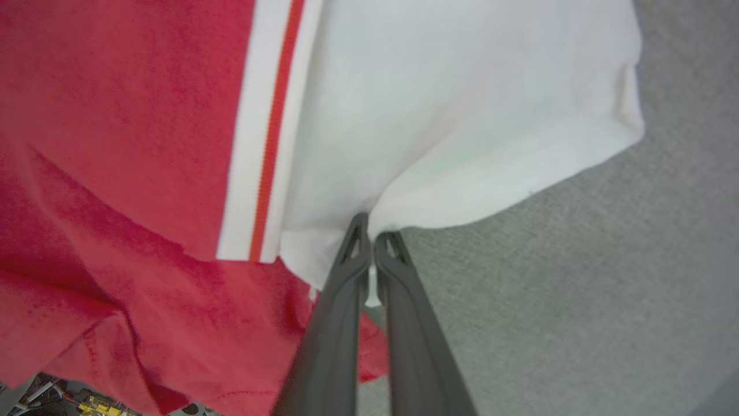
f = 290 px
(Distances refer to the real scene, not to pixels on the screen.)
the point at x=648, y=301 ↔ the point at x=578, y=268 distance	5 centimetres.
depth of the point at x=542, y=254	12 centimetres.
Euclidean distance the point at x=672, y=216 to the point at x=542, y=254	7 centimetres.
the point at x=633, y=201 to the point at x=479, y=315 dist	9 centimetres.
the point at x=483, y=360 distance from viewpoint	14 centimetres.
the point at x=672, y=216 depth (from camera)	13 centimetres.
